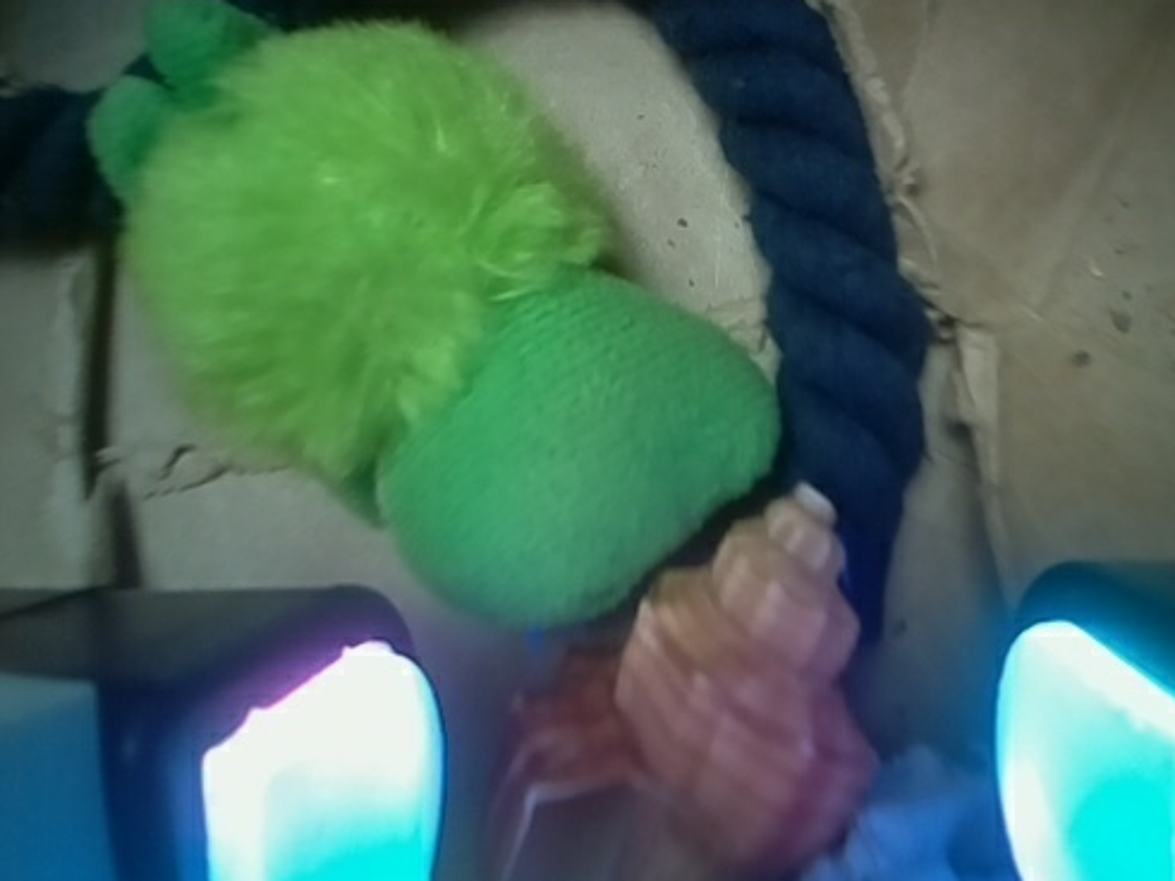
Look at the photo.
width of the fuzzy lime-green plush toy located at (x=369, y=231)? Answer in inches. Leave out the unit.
1.6
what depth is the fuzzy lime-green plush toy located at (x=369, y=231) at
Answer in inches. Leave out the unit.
2.6
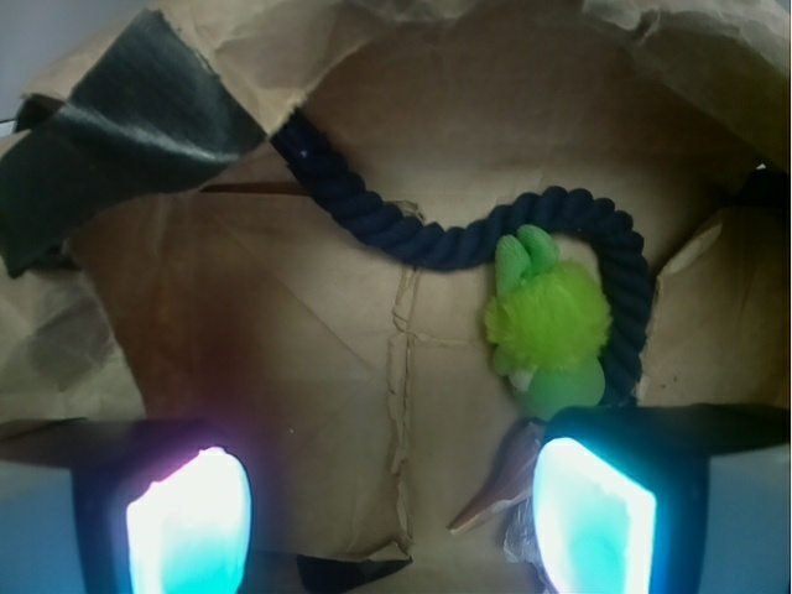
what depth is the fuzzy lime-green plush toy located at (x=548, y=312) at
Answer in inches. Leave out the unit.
5.7
